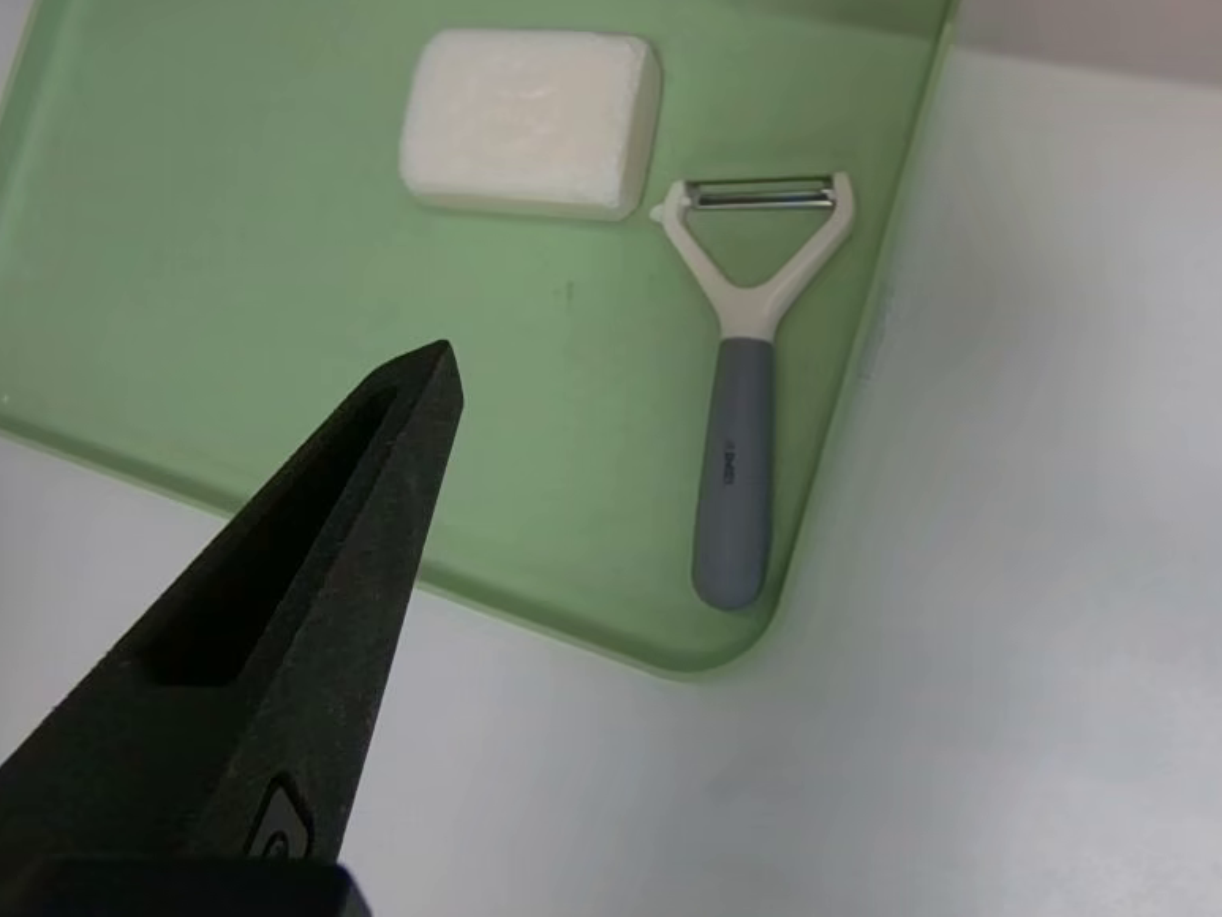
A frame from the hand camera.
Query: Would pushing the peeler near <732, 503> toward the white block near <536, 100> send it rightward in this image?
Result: No.
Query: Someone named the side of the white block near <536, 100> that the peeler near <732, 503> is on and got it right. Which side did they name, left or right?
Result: Right.
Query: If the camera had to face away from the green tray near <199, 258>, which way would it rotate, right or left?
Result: Right.
